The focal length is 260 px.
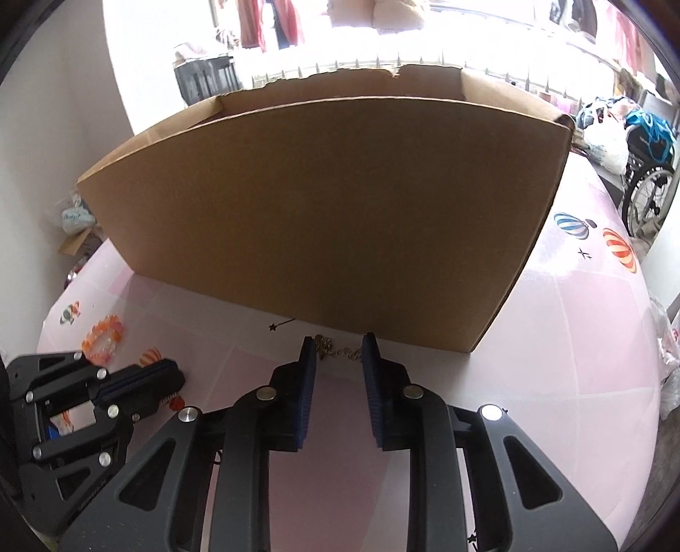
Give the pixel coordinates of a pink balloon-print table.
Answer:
[574,340]

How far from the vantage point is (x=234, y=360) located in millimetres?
134

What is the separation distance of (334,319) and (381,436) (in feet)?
0.230

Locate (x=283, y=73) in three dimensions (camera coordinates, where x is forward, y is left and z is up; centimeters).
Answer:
(151.1, 41.1, 159.5)

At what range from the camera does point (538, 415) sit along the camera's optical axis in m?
0.086

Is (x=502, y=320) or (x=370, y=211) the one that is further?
(x=502, y=320)

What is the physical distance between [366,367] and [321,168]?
0.248ft

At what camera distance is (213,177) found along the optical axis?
2.97 inches

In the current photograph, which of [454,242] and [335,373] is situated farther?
[335,373]

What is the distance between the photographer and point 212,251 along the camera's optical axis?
115 mm

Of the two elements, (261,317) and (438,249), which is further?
(261,317)

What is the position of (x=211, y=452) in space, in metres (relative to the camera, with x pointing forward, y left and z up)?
(0.062, 0.040, -0.054)

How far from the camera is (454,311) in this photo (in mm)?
94

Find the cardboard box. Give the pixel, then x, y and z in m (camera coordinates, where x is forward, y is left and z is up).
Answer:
(323, 204), at (0.073, 0.004, 0.022)

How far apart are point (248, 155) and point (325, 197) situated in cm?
2.6

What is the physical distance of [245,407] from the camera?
0.069m

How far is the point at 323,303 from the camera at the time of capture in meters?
0.120

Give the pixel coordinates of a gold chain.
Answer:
[340,351]

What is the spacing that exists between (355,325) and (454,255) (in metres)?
0.068

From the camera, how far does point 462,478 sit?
0.256 feet
